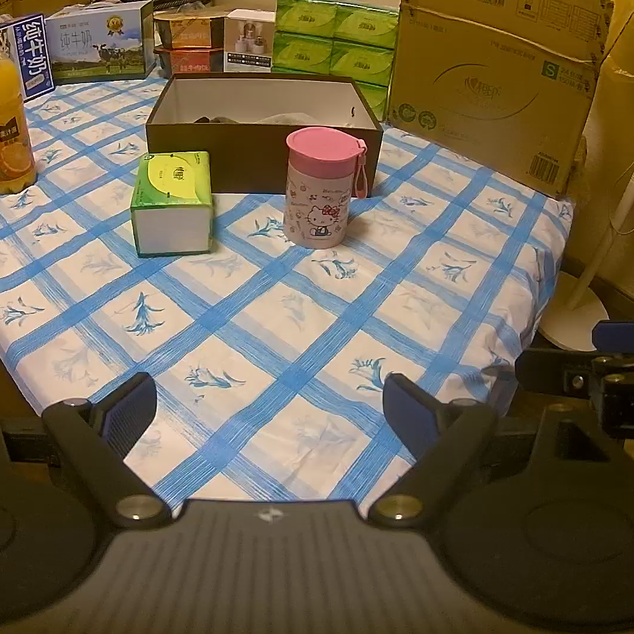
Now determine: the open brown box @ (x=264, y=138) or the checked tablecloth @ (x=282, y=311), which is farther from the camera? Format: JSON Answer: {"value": "open brown box"}
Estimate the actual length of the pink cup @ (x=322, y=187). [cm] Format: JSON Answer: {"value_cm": 15.7}
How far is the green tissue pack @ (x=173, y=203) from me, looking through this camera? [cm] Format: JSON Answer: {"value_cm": 51.2}
